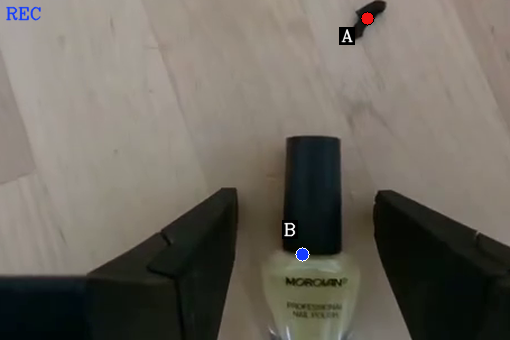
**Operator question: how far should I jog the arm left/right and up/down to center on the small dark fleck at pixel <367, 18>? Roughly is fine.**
Right by 2 cm and up by 5 cm.

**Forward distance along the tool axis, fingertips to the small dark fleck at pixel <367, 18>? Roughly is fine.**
1 cm.

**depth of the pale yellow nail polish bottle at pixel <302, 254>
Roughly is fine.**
9 cm.

